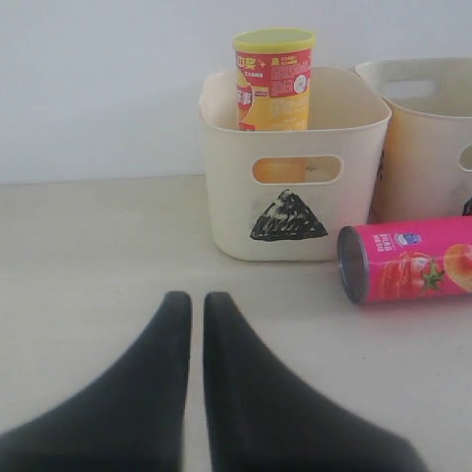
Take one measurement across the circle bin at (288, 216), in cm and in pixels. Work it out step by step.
Real size ≈ 15.8 cm
Edges: (206, 164), (378, 164)
Size in pixels = 378 − 206 = 172 px
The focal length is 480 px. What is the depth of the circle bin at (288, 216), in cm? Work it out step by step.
Depth = focal length × real size / size in pixels = 480 × 15.8 / 172 = 44.1 cm
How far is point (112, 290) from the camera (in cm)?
46.3
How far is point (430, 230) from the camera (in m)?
0.401
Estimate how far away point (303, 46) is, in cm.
39.3
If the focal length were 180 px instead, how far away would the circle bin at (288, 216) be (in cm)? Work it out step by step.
Depth = focal length × real size / size in pixels = 180 × 15.8 / 172 = 16.5 cm
